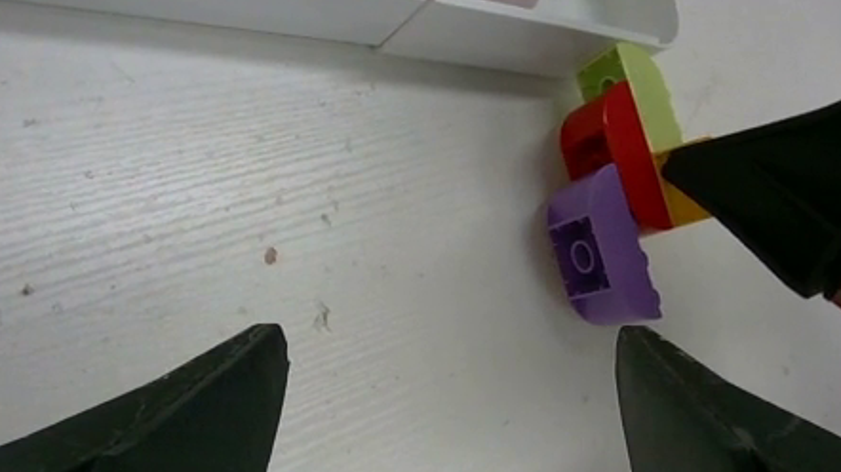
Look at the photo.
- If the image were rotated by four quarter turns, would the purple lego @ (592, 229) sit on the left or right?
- Right
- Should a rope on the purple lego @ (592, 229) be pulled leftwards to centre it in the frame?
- Yes
